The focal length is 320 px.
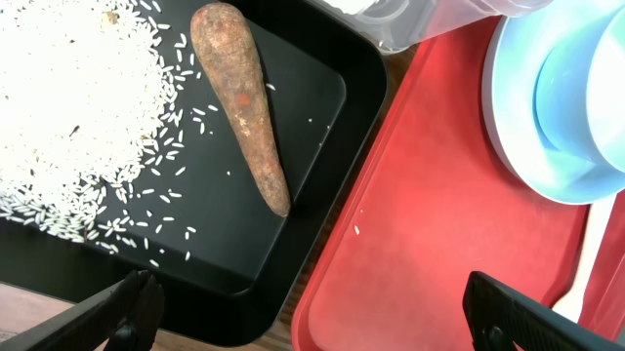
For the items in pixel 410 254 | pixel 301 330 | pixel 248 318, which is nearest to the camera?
pixel 248 318

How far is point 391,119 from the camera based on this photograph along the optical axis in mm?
220

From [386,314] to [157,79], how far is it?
0.742ft

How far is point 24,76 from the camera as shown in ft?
0.545

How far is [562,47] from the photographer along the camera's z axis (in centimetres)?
23.3

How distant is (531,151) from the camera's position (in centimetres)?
25.1

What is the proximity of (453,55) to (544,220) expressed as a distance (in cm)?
16.3

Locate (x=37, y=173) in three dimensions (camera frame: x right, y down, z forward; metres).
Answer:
(-0.153, -0.002, 0.174)

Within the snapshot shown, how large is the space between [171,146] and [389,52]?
150 mm

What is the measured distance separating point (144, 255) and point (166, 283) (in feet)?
0.071

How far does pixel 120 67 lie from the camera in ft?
0.577

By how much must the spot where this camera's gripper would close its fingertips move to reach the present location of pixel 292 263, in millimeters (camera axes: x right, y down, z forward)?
(-11, 18, 93)

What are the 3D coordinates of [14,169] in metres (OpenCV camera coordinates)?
(-0.163, -0.004, 0.171)

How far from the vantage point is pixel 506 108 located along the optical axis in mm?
238

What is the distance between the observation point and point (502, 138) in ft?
0.741

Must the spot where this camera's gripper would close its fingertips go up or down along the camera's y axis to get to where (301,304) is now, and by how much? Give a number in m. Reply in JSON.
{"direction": "down", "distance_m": 0.055}

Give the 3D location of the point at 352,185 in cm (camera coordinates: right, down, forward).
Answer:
(2.7, 0.6, 22.1)

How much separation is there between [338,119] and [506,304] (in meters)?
0.153

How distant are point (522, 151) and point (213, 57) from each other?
237mm

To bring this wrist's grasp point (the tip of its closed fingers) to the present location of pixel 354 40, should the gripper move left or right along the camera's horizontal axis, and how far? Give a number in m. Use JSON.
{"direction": "right", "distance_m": 0.023}

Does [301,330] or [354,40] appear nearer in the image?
[354,40]

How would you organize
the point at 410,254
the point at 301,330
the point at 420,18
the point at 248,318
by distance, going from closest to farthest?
the point at 420,18 < the point at 248,318 < the point at 301,330 < the point at 410,254

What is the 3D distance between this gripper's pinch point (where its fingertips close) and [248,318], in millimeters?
115

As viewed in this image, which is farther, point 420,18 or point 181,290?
point 181,290

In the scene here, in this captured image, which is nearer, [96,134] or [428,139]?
[96,134]

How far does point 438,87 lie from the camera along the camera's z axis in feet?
0.745

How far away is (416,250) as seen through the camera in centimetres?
24.1
